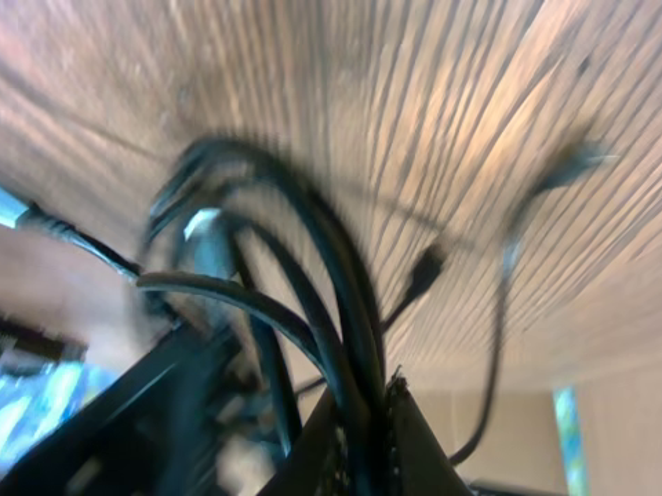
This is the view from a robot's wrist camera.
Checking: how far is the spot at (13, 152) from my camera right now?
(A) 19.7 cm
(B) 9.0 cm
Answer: (A)
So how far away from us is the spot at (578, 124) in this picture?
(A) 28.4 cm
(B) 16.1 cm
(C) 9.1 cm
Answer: (B)
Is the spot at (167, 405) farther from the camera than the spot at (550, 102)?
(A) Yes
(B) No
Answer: (A)
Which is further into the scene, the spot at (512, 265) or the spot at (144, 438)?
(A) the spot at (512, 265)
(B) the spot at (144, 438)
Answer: (A)
